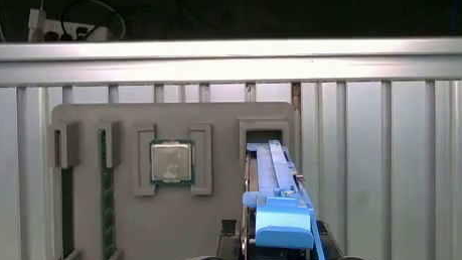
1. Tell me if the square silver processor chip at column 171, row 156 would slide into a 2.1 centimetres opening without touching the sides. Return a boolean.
false
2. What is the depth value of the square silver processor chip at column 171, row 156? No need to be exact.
That's 0.33 metres.
